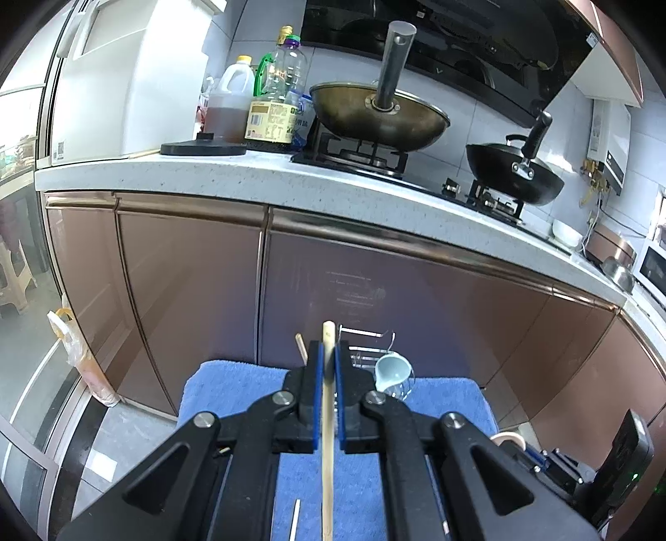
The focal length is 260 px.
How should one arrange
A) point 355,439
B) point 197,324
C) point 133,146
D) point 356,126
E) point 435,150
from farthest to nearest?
point 435,150, point 356,126, point 197,324, point 133,146, point 355,439

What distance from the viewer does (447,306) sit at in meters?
0.391

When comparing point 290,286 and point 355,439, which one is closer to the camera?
point 355,439

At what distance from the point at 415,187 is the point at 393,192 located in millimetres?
98

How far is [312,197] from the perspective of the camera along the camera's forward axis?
0.290m

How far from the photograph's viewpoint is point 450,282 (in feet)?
1.202

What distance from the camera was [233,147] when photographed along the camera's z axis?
319 mm

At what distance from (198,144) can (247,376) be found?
389 mm

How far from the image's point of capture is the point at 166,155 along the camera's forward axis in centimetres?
28.6

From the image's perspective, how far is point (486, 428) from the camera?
0.380m

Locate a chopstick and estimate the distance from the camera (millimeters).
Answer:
[328,416], 111 millimeters

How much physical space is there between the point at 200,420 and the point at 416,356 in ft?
1.487

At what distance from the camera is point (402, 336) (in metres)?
0.423

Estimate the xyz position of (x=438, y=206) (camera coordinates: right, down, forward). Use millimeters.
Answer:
(139, -95, 298)

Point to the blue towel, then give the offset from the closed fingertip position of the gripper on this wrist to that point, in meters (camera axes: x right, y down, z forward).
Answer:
(233, 383), offset (-0.166, 0.143, 0.263)

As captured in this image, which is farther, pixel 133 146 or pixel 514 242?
pixel 514 242

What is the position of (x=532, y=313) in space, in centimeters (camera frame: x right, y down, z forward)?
(43.0, 7.0, 41.4)

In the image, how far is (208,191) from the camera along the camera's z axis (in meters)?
0.278

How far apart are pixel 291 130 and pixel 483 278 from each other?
18.26 inches
